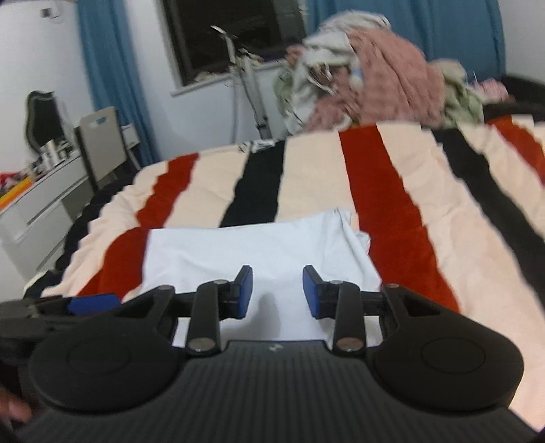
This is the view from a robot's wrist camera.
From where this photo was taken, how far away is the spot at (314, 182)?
15.6 inches

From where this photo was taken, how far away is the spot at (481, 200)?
11.6 inches

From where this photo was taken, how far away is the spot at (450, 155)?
15.1 inches

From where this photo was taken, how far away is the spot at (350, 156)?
17.6 inches

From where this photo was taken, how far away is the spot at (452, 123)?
35.1 inches

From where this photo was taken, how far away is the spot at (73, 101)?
50.6 inches

